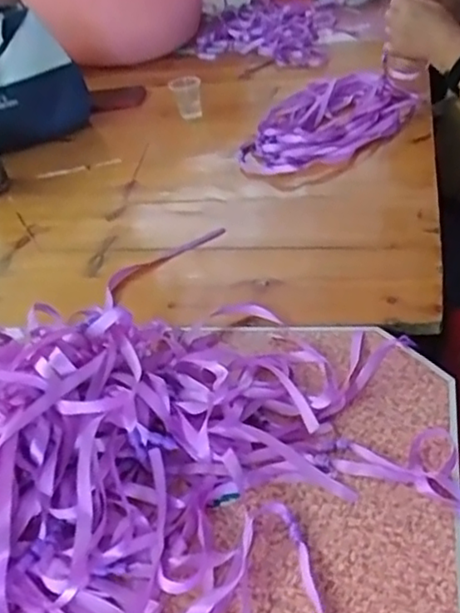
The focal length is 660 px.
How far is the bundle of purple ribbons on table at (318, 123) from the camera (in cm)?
101.8
